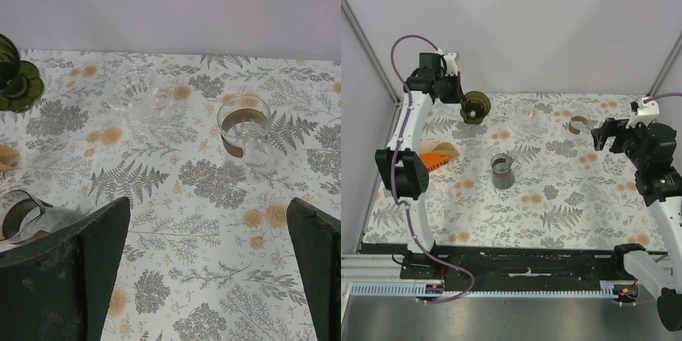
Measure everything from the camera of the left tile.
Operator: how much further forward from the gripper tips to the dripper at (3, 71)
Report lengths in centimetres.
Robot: 29.4 centimetres in the pointing direction.
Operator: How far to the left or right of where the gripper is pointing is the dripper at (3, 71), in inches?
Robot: 11.9 inches left.
